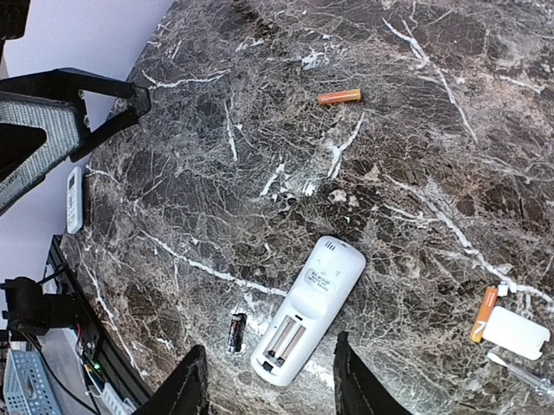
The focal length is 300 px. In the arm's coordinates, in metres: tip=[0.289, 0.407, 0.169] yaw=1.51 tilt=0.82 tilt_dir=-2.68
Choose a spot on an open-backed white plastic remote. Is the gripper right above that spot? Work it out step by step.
Open-backed white plastic remote: pixel (333, 267)
Going straight down, the gripper lands at: (360, 310)
Offset right in the picture ≈ -0.016 m
Offset up in the picture ≈ 0.037 m
Picture right, in the arm's axes = (cos(yaw), sin(yaw)) = (cos(1.51), sin(1.51)) = (0.061, 0.998)
Picture up, in the arm's axes = (-sin(yaw), cos(yaw)) = (-0.998, 0.061)
Move = offset right × picture right + offset up × picture up = -0.016 × (0.061, 0.998) + 0.037 × (-0.998, 0.061) = (-0.038, -0.014) m
New position = tip + move = (0.289, 0.407) + (-0.038, -0.014) = (0.251, 0.393) m
Distance to move = √((-0.038)² + (-0.014)²) = 0.040 m
Lined up (within 0.02 m)? 0.040 ≥ 0.02, so no
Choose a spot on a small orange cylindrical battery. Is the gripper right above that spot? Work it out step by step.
Small orange cylindrical battery: pixel (355, 94)
Going straight down, the gripper lands at: (360, 310)
Offset right in the picture ≈ 0.013 m
Offset up in the picture ≈ 0.193 m
Picture right, in the arm's axes = (cos(yaw), sin(yaw)) = (cos(1.51), sin(1.51)) = (0.061, 0.998)
Picture up, in the arm's axes = (-sin(yaw), cos(yaw)) = (-0.998, 0.061)
Move = offset right × picture right + offset up × picture up = 0.013 × (0.061, 0.998) + 0.193 × (-0.998, 0.061) = (-0.192, 0.025) m
New position = tip + move = (0.289, 0.407) + (-0.192, 0.025) = (0.097, 0.432) m
Distance to move = √((-0.192)² + 0.025²) = 0.194 m
Lined up (within 0.02 m)? 0.194 ≥ 0.02, so no
